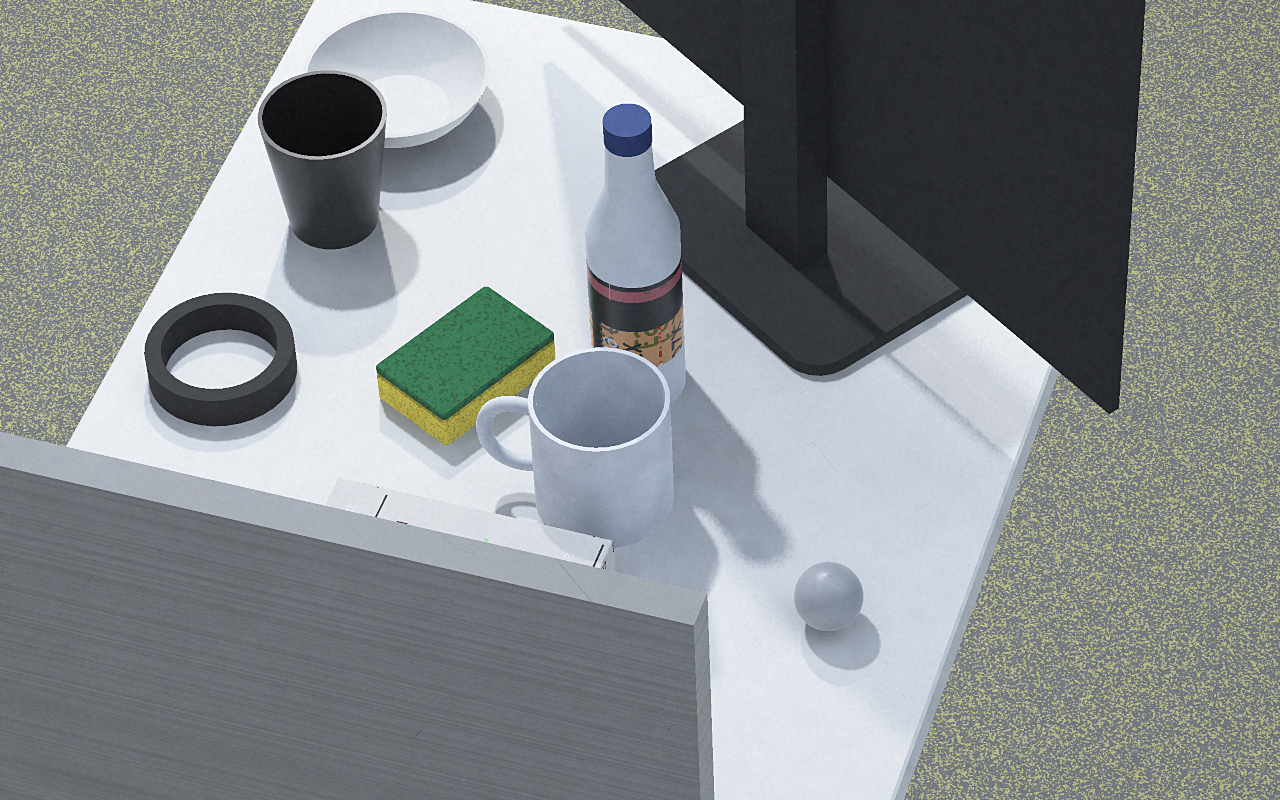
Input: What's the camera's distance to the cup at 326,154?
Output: Roughly 9.9 ft from the viewpoint.
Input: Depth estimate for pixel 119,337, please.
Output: Estimated at 12.7 ft.
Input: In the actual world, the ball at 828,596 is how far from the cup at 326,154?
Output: ~1.7 ft
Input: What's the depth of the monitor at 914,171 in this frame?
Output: Maybe 9.3 ft.
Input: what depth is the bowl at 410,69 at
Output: About 10.2 ft.
